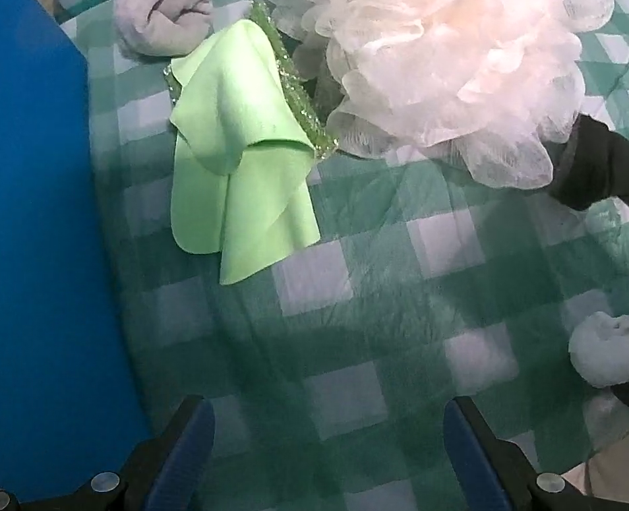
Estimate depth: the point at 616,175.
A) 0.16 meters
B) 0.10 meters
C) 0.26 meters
A)
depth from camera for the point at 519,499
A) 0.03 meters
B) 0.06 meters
B)
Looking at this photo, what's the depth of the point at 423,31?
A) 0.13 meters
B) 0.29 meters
A)
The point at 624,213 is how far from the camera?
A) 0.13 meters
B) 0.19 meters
B)
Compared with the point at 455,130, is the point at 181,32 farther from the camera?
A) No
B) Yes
B)
